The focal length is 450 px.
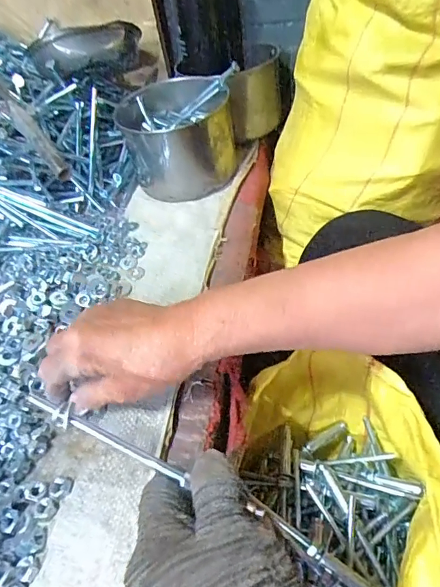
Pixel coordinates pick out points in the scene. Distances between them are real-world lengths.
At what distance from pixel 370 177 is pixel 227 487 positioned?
1.255 ft

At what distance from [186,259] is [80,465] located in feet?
0.721

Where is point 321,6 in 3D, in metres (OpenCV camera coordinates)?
(0.102, -0.289, 0.448)

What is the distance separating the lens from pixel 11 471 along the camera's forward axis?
31.3 cm

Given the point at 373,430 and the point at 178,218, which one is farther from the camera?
the point at 178,218

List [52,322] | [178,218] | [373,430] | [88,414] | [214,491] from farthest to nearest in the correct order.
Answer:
[178,218] > [373,430] > [52,322] > [88,414] > [214,491]

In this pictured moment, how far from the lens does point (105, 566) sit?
0.884 ft

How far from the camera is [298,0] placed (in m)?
0.564

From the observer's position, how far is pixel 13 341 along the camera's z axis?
0.390 m

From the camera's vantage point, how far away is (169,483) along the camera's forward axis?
242 millimetres

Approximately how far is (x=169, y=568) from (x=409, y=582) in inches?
8.71

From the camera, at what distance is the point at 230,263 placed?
44.8 centimetres

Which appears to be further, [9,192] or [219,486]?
[9,192]

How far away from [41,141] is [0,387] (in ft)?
0.802

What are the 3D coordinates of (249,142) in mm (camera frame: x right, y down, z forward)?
(40, -201, 595)

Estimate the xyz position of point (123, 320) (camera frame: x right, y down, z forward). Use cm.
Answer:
(-6.7, 1.9, 31.1)

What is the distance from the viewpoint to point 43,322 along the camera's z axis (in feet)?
1.322

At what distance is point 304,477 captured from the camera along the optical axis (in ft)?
1.439

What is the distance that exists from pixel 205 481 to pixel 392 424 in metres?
0.214

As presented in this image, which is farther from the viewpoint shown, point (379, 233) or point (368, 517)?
point (379, 233)

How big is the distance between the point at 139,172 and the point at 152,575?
0.440 metres

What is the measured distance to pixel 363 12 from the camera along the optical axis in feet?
1.400

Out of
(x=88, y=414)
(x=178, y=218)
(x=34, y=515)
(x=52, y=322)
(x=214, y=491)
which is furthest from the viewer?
(x=178, y=218)
